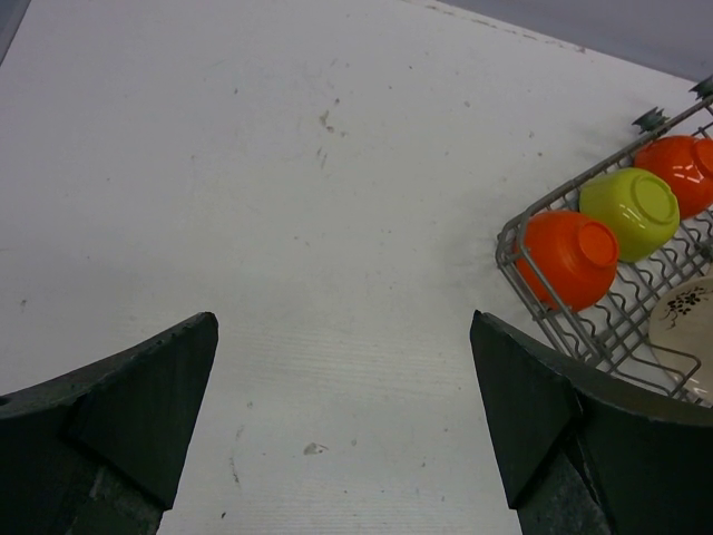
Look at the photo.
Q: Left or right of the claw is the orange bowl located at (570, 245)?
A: Going by the photo, right.
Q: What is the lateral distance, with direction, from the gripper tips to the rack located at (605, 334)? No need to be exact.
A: Something like 27 cm right.
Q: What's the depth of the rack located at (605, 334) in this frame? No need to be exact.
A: Estimated at 46 cm.
